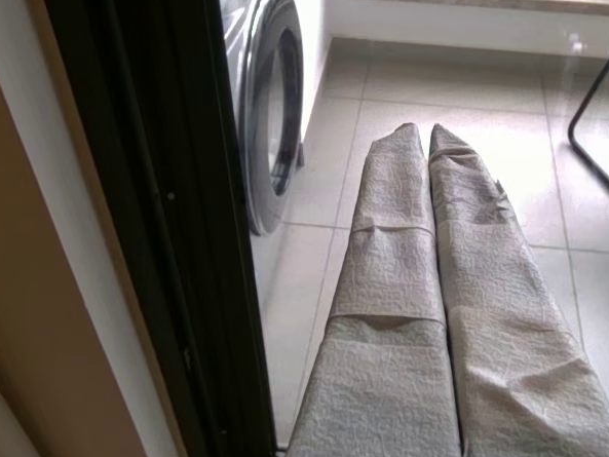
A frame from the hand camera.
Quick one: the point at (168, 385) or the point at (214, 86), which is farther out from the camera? The point at (168, 385)
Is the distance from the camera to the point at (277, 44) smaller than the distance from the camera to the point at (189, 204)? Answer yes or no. No
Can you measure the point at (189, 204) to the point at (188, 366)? About 27.1 cm
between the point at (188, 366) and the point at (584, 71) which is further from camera The point at (584, 71)
